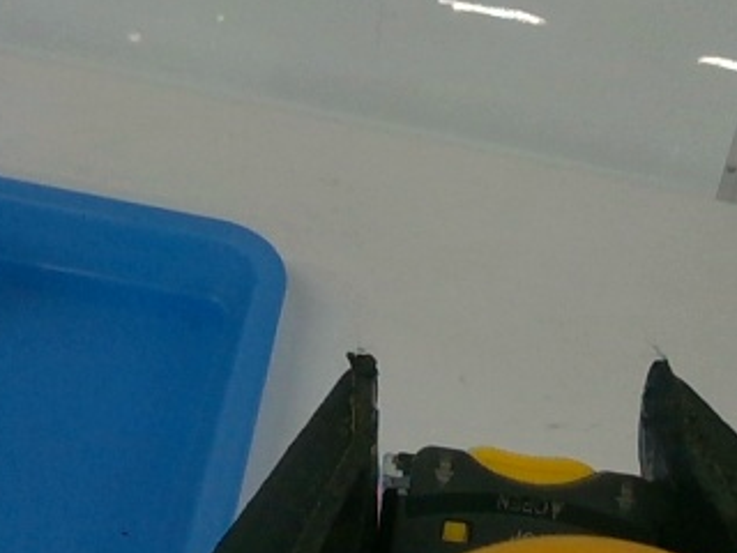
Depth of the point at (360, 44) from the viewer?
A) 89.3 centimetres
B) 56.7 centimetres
B)
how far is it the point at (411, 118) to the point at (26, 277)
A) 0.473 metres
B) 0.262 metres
B)
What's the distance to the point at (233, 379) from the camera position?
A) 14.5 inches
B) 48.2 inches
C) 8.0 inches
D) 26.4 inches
A)
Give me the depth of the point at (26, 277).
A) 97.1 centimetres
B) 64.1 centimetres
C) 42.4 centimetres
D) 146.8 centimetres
C)
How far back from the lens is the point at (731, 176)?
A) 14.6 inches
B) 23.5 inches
B)
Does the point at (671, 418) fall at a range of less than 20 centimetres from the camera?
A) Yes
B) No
A)
